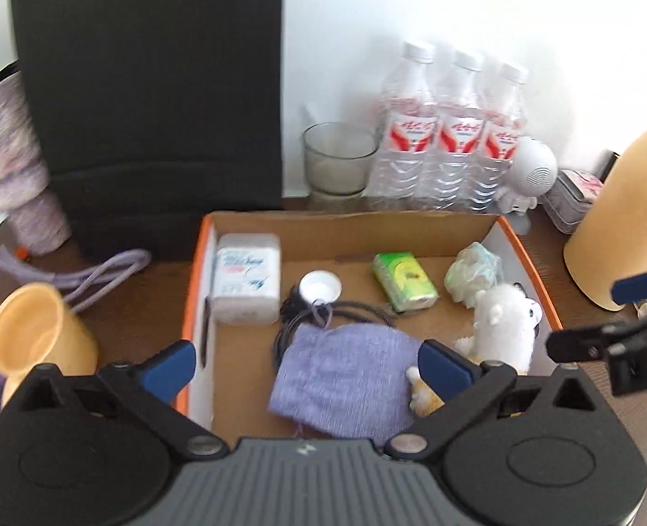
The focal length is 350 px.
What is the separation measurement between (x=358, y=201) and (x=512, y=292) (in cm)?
21.7

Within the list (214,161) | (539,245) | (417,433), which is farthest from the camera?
(539,245)

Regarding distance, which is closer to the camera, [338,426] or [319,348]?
[338,426]

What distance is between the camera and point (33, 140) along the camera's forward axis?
26.9 cm

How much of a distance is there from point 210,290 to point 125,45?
232mm

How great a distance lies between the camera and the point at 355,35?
31.9 cm

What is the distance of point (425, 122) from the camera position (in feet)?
1.152

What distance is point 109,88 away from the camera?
9.05 inches

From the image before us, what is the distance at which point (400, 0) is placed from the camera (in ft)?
0.945

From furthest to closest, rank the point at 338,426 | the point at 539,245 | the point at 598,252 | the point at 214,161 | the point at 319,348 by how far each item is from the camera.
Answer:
the point at 539,245 → the point at 598,252 → the point at 214,161 → the point at 319,348 → the point at 338,426

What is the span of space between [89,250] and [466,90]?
482mm

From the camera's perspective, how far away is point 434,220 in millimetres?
369

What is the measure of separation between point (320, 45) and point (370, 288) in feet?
0.891

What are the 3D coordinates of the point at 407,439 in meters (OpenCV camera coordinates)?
(0.017, 0.035, 0.062)

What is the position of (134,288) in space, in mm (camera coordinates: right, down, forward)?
(-210, 29, 349)

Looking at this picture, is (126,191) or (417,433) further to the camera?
(126,191)

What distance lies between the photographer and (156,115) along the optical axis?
258 millimetres

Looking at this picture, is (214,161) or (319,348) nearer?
(319,348)

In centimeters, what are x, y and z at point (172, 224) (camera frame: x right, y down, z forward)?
(-16.1, -4.1, 34.8)

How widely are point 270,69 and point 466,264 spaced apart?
25.7 centimetres

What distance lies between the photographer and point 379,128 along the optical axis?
0.377 m

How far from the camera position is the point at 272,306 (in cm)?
31.7

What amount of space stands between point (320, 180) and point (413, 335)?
196 millimetres
